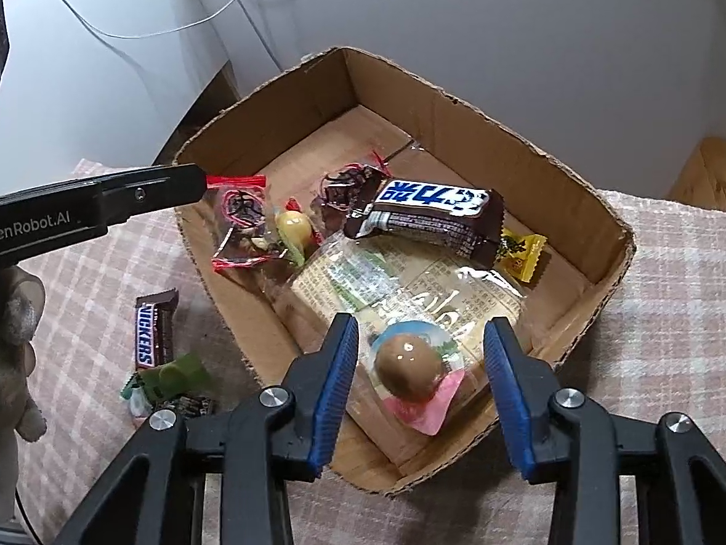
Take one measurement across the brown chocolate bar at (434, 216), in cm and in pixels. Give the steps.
Real size: about 8.0 cm
Endpoints: (355, 199), (501, 231)
Apparent size = sqrt((501 - 355)^2 + (231 - 199)^2) = 149 px
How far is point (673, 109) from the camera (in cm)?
55.1
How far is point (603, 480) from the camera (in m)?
0.051
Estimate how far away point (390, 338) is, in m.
0.156
